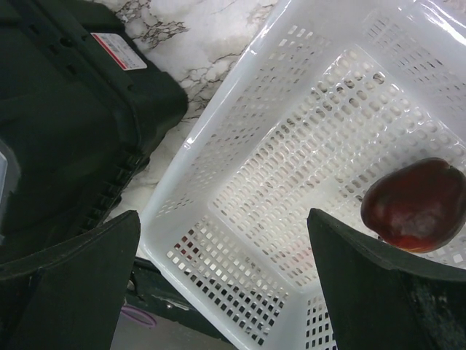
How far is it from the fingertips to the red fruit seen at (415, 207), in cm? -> 16.6 cm.
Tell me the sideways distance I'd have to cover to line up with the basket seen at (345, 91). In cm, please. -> Right 11.3 cm.
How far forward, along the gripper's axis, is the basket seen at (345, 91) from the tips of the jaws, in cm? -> 15.6 cm.
